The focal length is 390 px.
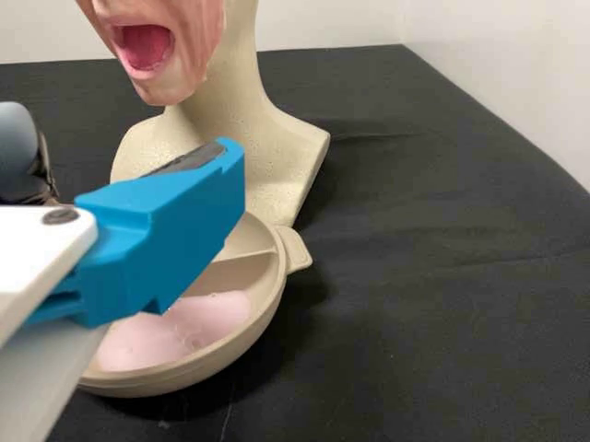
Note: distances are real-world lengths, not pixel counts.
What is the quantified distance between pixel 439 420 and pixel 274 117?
282 mm

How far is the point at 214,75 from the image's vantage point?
340 millimetres

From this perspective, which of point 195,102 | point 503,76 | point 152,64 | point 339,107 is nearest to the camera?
point 152,64

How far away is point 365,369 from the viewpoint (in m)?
0.26

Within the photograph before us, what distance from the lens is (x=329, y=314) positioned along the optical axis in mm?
291

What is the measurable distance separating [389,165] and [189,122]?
9.09 inches

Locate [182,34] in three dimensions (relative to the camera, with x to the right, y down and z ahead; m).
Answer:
(-0.079, -0.121, 0.267)

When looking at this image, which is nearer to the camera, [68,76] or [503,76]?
[503,76]

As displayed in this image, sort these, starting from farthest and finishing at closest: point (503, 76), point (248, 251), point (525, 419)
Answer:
1. point (503, 76)
2. point (248, 251)
3. point (525, 419)

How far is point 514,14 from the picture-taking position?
0.51 m

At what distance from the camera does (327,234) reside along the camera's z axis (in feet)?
1.20

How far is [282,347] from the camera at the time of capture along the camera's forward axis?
0.27 meters

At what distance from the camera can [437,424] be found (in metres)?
0.23

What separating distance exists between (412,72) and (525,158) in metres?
0.35

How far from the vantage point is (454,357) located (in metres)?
0.26

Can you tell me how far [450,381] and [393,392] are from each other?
0.120ft

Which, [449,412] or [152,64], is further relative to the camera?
[152,64]

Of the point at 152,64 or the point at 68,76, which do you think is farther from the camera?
the point at 68,76

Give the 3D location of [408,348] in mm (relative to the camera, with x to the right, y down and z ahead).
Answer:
(72, 89, 266)

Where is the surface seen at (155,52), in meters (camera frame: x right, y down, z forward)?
(-0.099, -0.111, 0.273)

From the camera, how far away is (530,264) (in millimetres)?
323

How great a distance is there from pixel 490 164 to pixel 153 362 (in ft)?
1.31

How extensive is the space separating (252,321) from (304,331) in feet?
0.21
